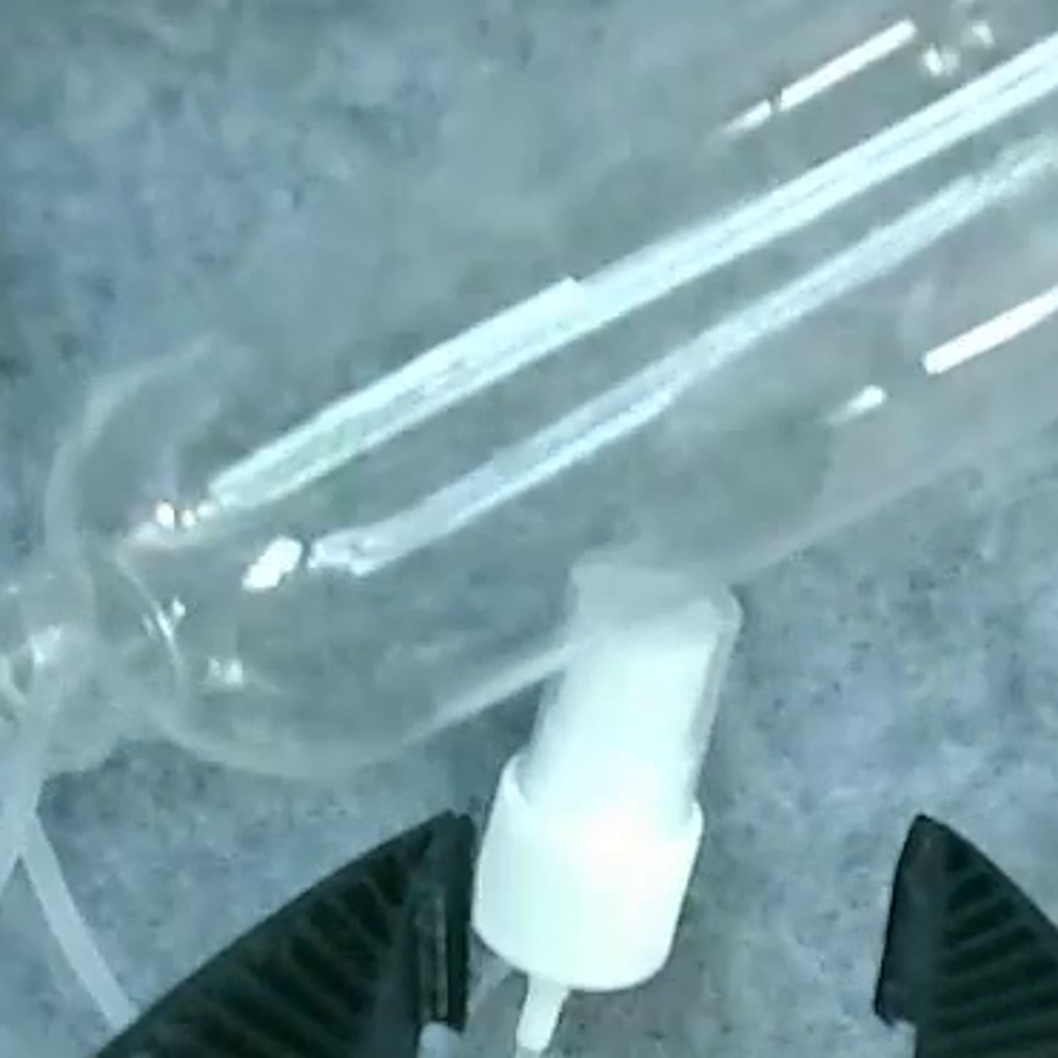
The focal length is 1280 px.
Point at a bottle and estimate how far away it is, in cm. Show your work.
Position in the image: (839, 243)
Edges: (468, 124), (698, 589)
Span in pixels = √((698 − 468)² + (589 − 124)²) = 519 px
Real span ≈ 5.2 cm
Depth = focal length × real span ÷ span in pixels = 1280 × 5.2 ÷ 519 = 12.8 cm
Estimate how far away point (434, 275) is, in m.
0.126
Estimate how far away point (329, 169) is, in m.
0.122
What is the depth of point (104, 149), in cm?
12.2
